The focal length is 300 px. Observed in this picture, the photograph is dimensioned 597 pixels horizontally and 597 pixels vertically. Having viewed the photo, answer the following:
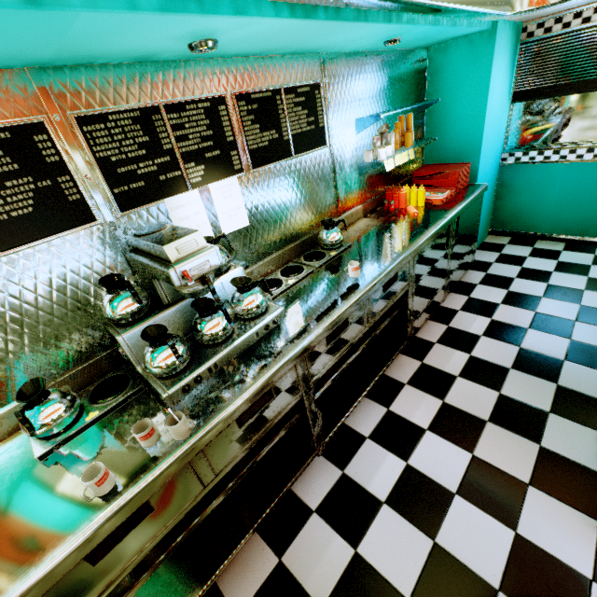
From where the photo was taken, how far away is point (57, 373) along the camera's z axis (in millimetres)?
1649

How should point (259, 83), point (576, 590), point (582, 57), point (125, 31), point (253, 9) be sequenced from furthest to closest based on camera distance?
point (582, 57)
point (259, 83)
point (576, 590)
point (253, 9)
point (125, 31)

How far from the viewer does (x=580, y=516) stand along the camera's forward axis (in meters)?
1.77

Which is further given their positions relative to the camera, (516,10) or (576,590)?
(516,10)

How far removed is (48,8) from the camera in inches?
33.1

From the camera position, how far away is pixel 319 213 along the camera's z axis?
2885mm

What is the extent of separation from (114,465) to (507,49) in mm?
5284

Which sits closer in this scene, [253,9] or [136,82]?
[253,9]

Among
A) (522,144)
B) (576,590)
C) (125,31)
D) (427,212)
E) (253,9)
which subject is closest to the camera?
(125,31)

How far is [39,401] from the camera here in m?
1.37

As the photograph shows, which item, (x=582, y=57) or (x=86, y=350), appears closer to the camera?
(x=86, y=350)

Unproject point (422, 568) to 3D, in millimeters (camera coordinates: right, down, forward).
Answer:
(703, 1535, 1697)

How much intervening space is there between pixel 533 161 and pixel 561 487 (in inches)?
164

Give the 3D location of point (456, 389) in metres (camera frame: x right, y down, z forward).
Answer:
(1.39, 0.80, 2.63)

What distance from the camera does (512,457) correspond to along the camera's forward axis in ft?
6.88

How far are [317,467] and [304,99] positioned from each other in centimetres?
289

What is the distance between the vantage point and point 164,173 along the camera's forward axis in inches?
70.1

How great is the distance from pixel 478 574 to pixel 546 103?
5077 mm

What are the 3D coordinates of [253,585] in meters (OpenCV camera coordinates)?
(-0.27, 1.70, 1.77)

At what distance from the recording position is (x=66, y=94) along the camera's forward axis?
4.58 ft

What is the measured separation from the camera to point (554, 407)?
2.34 meters

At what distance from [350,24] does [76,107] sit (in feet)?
5.03

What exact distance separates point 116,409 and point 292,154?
7.11 ft
